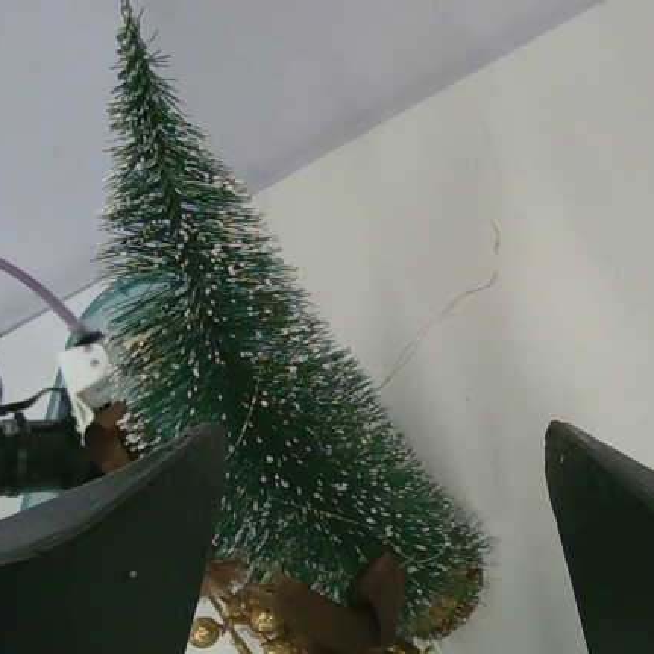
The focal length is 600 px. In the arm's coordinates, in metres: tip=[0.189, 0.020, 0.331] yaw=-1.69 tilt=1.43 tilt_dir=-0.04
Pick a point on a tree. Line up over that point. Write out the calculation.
Tree: pixel (223, 342)
Going straight down, the gripper lands at: (617, 604)
Offset right in the picture ≈ -0.063 m
Offset up in the picture ≈ 0.048 m
Picture right, in the arm's axes = (cos(yaw), sin(yaw)) = (cos(-1.69), sin(-1.69)) = (-0.119, -0.993)
Picture up, in the arm's axes = (-sin(yaw), cos(yaw)) = (0.993, -0.119)
Move = offset right × picture right + offset up × picture up = -0.063 × (-0.119, -0.993) + 0.048 × (0.993, -0.119) = (0.055, 0.057) m
New position = tip + move = (0.189, 0.020) + (0.055, 0.057) = (0.244, 0.077) m
Distance to move = √(0.055² + 0.057²) = 0.079 m
Lined up before moving (within 0.02 m)? 0.079 ≥ 0.02, so no
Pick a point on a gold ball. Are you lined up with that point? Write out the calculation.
Gold ball: pixel (204, 636)
Going straight down, the gripper lands at: (617, 604)
Offset right in the picture ≈ -0.133 m
Offset up in the picture ≈ -0.035 m
Picture right, in the arm's axes = (cos(yaw), sin(yaw)) = (cos(-1.69), sin(-1.69)) = (-0.119, -0.993)
Picture up, in the arm's axes = (-sin(yaw), cos(yaw)) = (0.993, -0.119)
Move = offset right × picture right + offset up × picture up = -0.133 × (-0.119, -0.993) + (-0.035) × (0.993, -0.119) = (-0.019, 0.136) m
New position = tip + move = (0.189, 0.020) + (-0.019, 0.136) = (0.170, 0.156) m
Distance to move = √((-0.019)² + 0.136²) = 0.137 m
Lined up (within 0.02 m)? 0.137 ≥ 0.02, so no
